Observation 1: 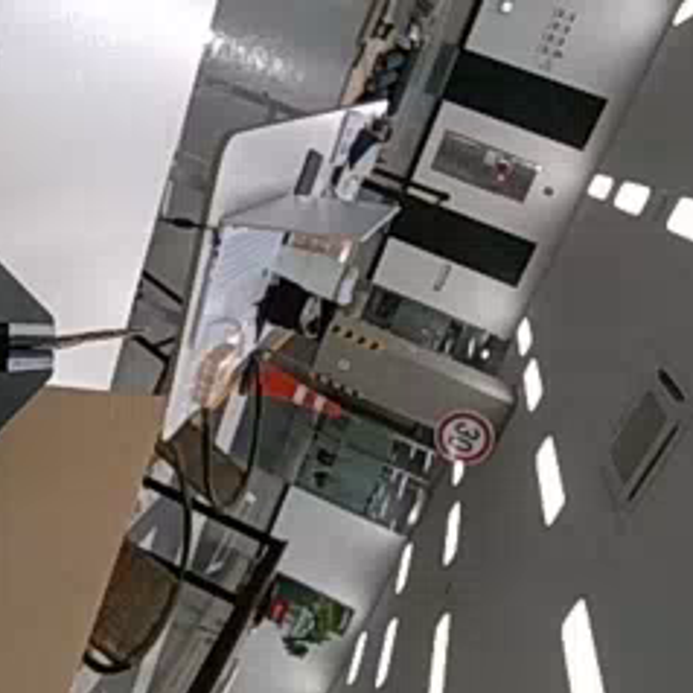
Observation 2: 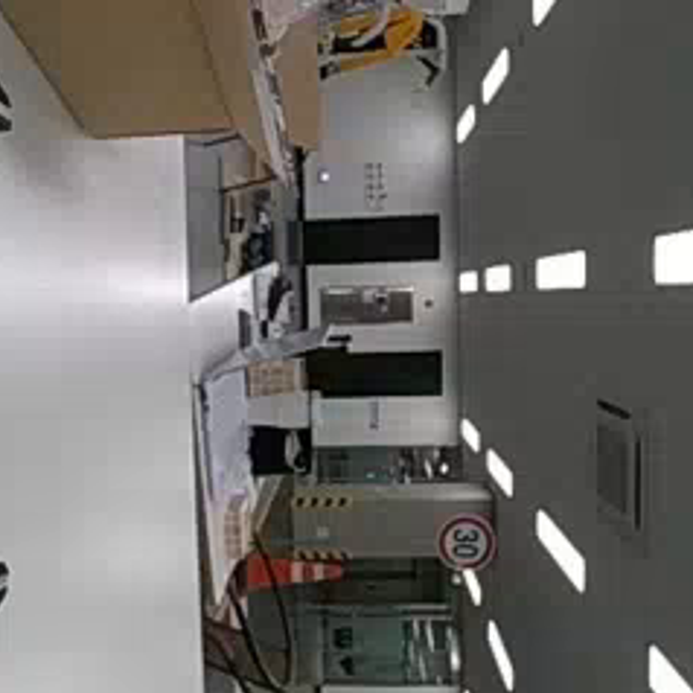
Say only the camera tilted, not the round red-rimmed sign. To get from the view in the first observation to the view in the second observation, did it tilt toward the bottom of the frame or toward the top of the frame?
toward the top of the frame

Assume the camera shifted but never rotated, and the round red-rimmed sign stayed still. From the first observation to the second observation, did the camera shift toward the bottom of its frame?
no

